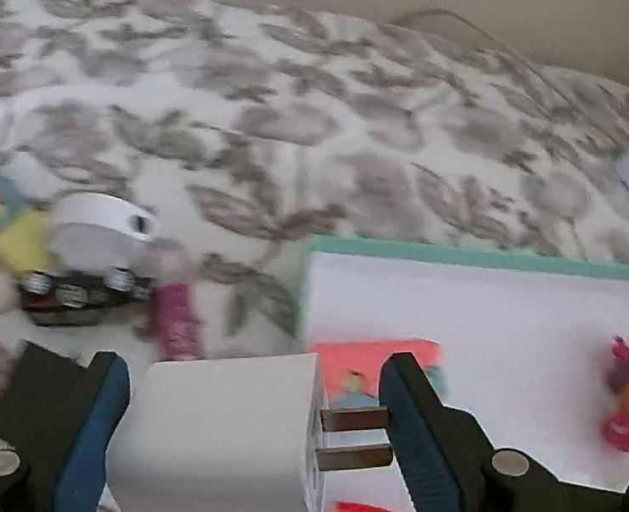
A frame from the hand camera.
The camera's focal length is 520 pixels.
depth check: the charger at column 219, row 444 vs the tray at column 498, row 262, which is farther
tray

Please tell me whether the spot at column 520, row 261 or the spot at column 54, row 506 is farther from the camera.
spot at column 520, row 261

Quick one: the spot at column 116, row 82 nearer the lens than the spot at column 196, row 280?
No

Please give distance of the tray at column 498, row 262 from the charger at column 219, row 444. I need it in millimetres. No need to be exact. Leave out the unit.
245

In this picture, how far from the camera is the spot at column 285, row 172, in millimetres? No need to be exact. Leave out the unit.
330

How much distance separates the camera from the spot at column 570, row 494, in millimetres? No need to be exact. Leave out the unit.
77

